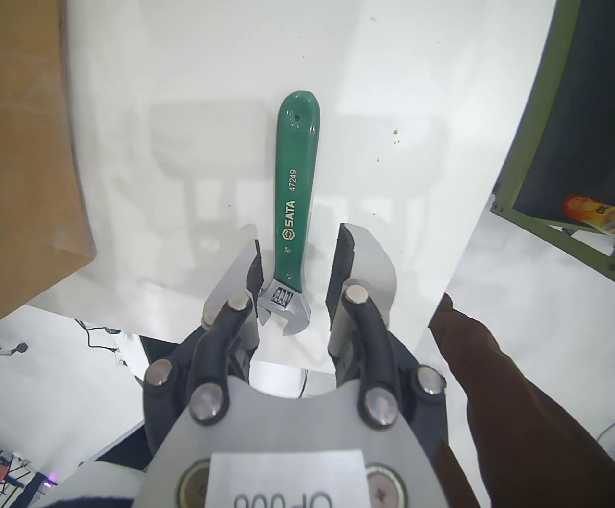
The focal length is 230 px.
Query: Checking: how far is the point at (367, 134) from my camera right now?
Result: 5.1in
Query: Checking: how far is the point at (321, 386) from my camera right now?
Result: 43.8in
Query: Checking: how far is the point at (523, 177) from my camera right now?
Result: 20.2in
